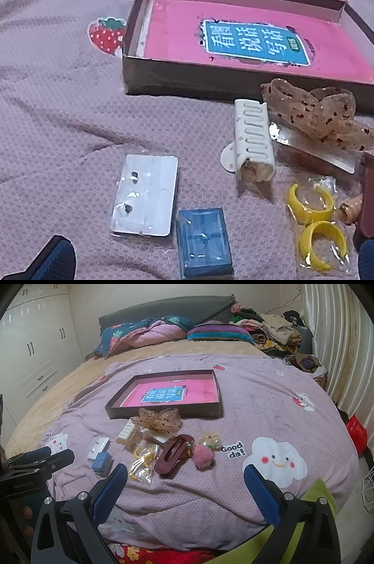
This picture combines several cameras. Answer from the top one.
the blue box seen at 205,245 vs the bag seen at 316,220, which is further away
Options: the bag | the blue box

the bag

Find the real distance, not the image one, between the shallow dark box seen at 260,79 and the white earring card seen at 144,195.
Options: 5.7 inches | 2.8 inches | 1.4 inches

5.7 inches

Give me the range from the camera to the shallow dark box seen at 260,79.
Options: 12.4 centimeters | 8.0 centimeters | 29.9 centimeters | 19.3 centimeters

29.9 centimeters

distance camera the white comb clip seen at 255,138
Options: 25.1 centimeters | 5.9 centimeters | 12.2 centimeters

25.1 centimeters

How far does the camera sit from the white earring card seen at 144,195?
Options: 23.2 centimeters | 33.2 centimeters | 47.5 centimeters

23.2 centimeters

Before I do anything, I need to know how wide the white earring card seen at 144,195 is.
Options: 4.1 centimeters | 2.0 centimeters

4.1 centimeters

